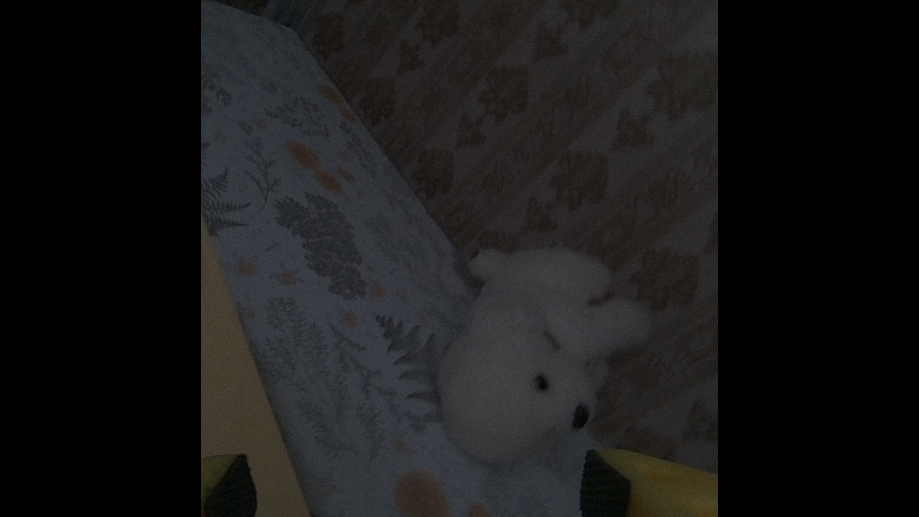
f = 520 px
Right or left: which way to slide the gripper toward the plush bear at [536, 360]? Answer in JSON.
{"answer": "right"}
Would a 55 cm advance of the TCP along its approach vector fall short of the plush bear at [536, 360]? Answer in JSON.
{"answer": false}
